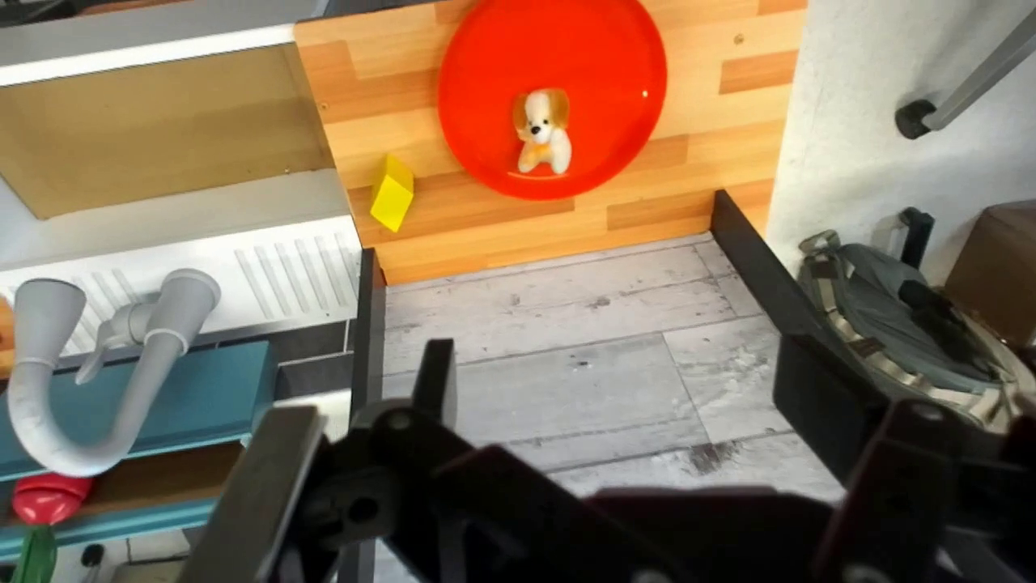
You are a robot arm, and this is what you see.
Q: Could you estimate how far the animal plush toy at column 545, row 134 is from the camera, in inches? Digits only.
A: 17.8
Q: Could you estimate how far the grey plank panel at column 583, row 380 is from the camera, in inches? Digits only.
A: 18.2
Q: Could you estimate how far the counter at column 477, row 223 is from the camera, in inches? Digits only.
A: 21.6
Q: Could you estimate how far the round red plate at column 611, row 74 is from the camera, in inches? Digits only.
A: 18.8
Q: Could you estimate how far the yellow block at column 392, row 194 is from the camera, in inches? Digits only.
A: 19.1
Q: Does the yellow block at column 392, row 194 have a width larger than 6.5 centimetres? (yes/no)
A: no
